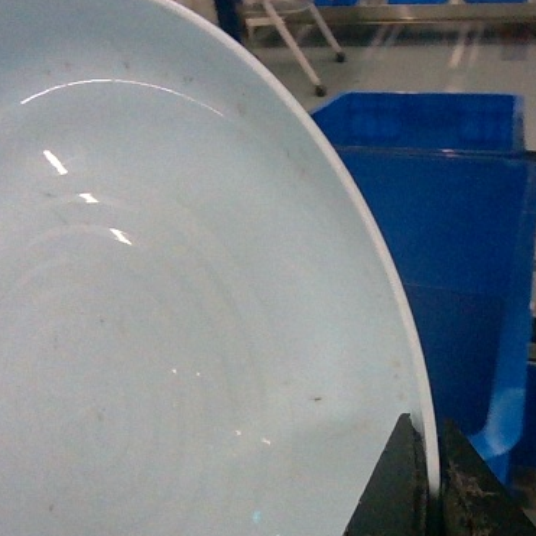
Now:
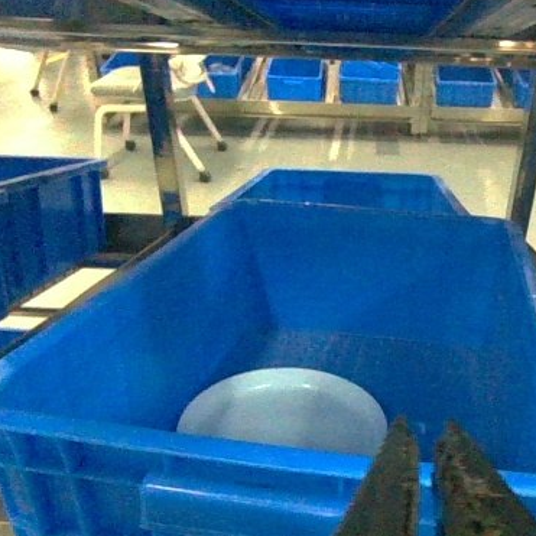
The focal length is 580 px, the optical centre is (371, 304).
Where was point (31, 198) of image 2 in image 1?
hidden
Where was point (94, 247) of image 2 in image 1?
hidden
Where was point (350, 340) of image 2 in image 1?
hidden
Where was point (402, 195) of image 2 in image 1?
[484, 118]
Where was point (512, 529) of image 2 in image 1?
on the gripper
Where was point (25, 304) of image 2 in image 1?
hidden
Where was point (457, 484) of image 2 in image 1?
on the gripper
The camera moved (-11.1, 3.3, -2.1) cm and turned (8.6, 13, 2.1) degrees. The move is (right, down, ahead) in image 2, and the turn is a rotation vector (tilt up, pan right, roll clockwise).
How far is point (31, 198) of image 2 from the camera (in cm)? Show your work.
In image 1: hidden, so can't triangulate
Depth by eye ≈ 88.9 cm
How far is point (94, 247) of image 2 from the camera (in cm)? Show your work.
In image 1: hidden, so can't triangulate
Depth by eye ≈ 112.8 cm
